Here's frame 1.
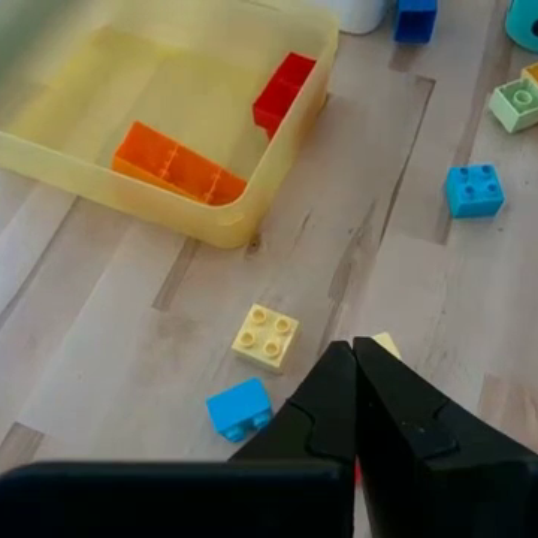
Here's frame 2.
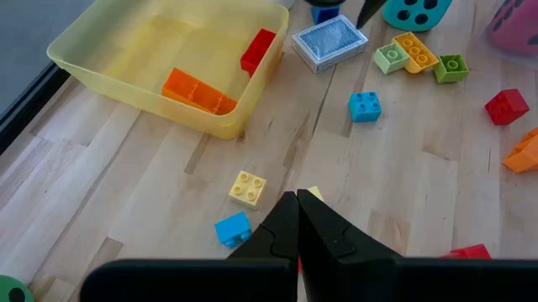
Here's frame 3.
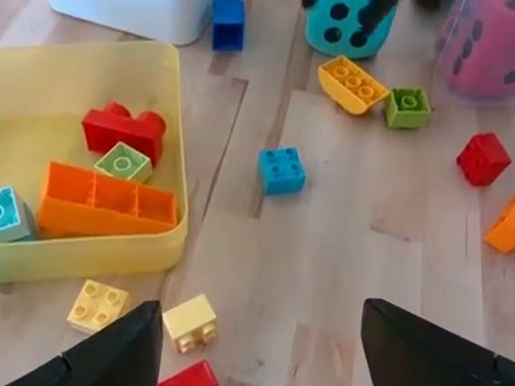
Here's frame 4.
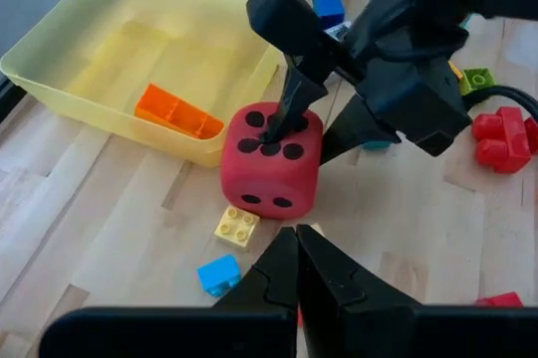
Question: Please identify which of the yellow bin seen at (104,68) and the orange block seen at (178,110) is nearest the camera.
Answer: the orange block

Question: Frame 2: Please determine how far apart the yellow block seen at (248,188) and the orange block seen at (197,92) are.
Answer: 5.0 in

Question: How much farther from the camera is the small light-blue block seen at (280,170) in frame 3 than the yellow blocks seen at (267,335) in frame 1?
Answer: 2.2 in

